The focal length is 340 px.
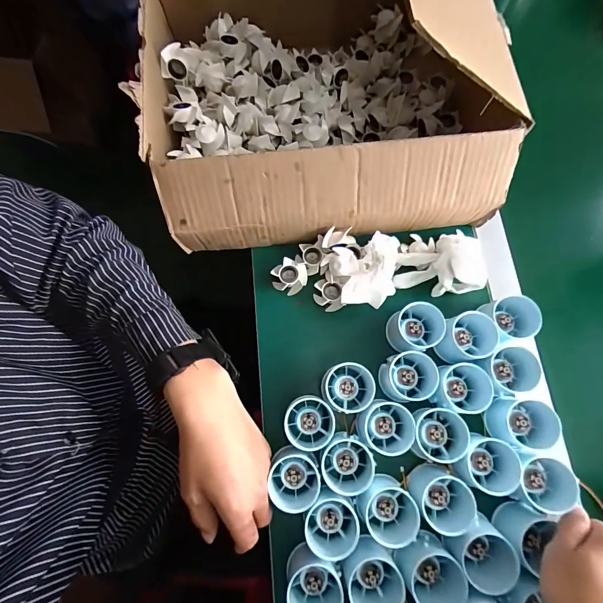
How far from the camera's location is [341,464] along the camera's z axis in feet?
1.166

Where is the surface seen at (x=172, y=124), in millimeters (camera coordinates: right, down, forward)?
(-169, -232, 451)

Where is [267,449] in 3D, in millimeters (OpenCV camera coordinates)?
(-35, 152, 352)

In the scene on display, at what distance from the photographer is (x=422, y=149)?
0.353m

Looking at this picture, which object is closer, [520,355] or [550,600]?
[550,600]

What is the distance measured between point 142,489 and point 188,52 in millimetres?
591

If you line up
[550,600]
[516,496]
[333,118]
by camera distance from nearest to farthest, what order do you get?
[550,600] → [516,496] → [333,118]

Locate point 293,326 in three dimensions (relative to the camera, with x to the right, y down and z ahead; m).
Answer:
(-0.011, 0.033, 0.439)

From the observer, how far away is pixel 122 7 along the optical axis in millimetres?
682

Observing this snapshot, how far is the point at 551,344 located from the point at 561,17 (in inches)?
32.45

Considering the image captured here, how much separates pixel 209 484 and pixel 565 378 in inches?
41.65

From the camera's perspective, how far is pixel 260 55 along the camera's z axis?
46.1cm

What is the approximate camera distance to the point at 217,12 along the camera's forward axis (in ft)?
1.539

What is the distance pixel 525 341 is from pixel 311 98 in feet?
1.284

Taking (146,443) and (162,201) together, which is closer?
(162,201)

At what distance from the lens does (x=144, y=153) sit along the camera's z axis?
1.189 feet

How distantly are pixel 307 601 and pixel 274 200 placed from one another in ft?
1.363

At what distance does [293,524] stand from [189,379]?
0.644ft

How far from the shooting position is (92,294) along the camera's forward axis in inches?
13.31

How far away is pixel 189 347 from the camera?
0.335 m

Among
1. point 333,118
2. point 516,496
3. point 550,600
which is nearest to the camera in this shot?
point 550,600

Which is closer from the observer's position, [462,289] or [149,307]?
[149,307]

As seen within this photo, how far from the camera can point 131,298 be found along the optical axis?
33.9 centimetres
